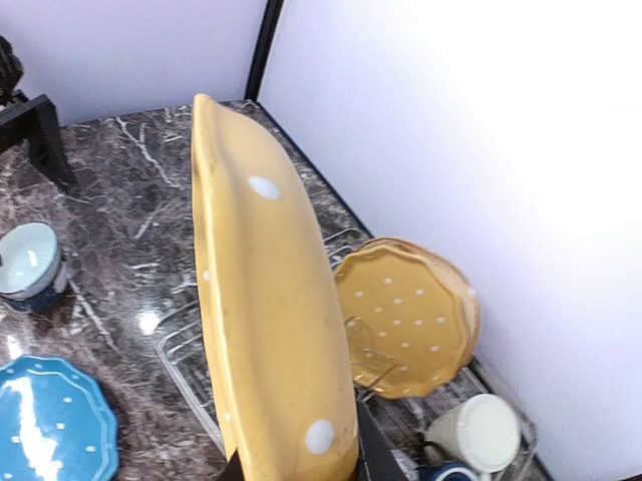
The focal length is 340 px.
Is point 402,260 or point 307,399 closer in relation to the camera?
point 307,399

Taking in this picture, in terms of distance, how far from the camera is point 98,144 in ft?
1.913

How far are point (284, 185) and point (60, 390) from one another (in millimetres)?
407

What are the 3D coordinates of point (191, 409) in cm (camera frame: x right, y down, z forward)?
(-14.3, 20.0, 35.9)

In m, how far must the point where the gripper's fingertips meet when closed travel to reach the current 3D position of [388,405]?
0.399

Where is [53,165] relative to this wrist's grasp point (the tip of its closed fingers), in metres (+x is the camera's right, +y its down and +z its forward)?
(-0.215, -0.115, 0.132)

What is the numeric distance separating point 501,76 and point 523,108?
0.054 metres

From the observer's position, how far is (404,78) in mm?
512

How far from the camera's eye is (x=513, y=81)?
1.220 ft

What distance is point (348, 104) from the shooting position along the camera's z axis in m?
0.630

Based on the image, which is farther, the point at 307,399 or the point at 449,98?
the point at 449,98

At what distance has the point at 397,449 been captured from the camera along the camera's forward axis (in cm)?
39.5

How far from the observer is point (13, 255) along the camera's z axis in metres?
0.332

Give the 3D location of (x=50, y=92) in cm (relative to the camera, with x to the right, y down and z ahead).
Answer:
(-55.5, -31.7, 53.8)

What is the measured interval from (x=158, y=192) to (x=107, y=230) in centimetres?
11.8

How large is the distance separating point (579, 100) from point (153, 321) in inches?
24.13

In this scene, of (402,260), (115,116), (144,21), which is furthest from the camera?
(115,116)

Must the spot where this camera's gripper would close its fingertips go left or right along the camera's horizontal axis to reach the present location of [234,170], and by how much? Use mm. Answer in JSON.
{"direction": "left", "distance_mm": 18}

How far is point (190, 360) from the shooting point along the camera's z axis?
0.397m

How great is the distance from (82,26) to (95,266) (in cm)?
49.1

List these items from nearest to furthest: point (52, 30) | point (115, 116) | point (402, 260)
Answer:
point (402, 260) < point (52, 30) < point (115, 116)

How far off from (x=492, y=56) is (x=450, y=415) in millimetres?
477

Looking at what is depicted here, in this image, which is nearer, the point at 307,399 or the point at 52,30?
the point at 307,399

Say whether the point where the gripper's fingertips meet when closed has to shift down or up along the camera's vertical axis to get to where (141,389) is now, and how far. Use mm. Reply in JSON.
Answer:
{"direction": "down", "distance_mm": 125}

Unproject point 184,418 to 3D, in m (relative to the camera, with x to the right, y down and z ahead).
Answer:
(-0.150, 0.208, 0.348)

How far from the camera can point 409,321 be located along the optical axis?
1.258 feet

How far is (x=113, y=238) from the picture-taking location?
1.535 ft
